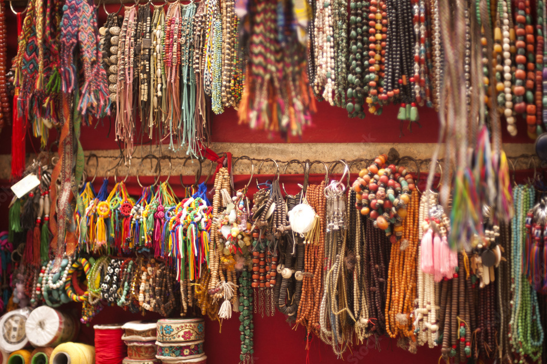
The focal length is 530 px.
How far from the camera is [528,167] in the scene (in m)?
2.80

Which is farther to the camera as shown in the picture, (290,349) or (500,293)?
(290,349)

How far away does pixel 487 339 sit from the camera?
8.62 ft

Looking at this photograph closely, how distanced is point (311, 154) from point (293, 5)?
5.23 ft

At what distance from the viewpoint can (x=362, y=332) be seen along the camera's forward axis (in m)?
2.82

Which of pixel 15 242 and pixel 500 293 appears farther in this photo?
pixel 15 242

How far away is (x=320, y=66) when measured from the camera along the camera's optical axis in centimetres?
279

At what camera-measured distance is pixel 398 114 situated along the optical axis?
105 inches

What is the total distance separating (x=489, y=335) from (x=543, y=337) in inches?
9.3

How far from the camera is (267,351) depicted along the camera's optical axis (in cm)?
318

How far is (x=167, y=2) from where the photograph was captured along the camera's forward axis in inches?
128

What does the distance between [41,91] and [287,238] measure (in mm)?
1638

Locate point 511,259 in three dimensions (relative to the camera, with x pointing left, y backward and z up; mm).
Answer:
(-1166, -2603, -380)

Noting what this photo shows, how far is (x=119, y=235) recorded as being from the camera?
124 inches

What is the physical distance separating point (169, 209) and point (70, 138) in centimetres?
77

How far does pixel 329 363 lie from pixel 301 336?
22cm

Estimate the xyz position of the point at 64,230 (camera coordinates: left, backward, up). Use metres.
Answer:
(1.25, -3.19, -0.29)

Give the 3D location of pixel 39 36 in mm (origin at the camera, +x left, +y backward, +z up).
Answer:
(1307, -2975, 812)

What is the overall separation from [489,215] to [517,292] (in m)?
0.39

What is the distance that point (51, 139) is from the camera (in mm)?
3611
